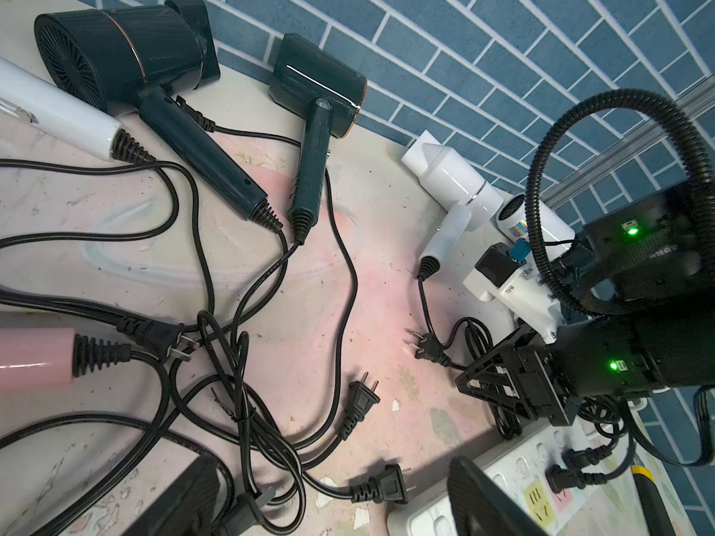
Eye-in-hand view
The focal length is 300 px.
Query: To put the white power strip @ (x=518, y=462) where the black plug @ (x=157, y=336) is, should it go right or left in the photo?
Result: Left
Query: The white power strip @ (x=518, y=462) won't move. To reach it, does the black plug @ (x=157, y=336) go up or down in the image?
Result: Down
